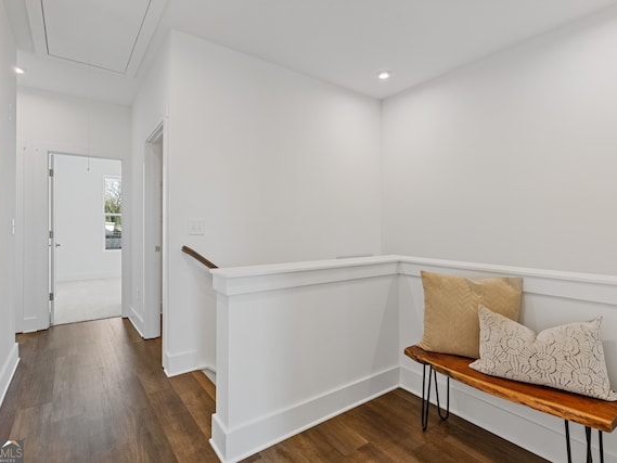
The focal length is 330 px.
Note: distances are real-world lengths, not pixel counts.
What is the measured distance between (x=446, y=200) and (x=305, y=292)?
77.5 inches

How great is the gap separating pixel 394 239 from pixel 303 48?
2.17 meters

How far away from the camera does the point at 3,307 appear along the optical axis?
2369 mm

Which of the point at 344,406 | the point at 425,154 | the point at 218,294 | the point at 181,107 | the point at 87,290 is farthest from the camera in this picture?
the point at 87,290

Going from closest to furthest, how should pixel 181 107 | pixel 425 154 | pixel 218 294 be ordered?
pixel 218 294 → pixel 181 107 → pixel 425 154

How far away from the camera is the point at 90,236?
23.5 feet

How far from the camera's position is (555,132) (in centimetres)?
252

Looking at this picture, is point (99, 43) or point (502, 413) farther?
point (99, 43)

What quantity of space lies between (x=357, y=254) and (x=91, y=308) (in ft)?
12.8

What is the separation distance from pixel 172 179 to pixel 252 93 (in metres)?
1.08

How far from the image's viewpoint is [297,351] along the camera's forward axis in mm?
1969

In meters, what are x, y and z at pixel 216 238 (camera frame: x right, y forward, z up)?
(-0.78, 2.77, -0.05)

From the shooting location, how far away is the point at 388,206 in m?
3.83

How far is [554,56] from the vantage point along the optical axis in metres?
2.51

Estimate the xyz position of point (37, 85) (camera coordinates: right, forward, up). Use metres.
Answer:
(-3.06, 3.64, 1.65)

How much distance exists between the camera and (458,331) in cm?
190

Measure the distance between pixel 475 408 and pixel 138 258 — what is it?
11.8 ft

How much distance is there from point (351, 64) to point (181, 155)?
177cm

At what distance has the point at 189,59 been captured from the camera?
2624mm

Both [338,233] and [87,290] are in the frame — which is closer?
[338,233]

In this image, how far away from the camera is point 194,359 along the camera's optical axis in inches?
108

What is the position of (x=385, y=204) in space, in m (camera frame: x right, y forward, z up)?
(0.90, 3.87, 0.32)

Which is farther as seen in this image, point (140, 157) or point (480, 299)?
point (140, 157)
